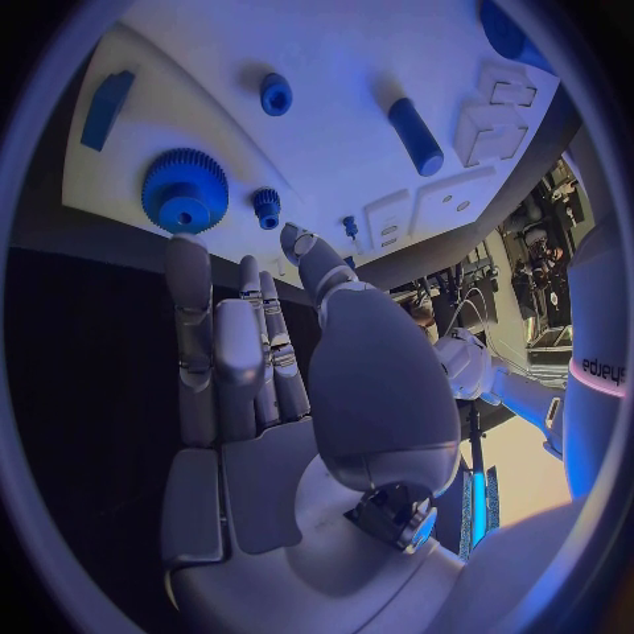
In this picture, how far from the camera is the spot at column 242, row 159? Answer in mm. approximately 93 mm
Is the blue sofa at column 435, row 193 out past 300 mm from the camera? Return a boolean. no blue sofa in this image
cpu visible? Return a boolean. false
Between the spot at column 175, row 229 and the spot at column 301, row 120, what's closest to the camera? the spot at column 301, row 120
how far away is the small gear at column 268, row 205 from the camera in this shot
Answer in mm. approximately 124 mm
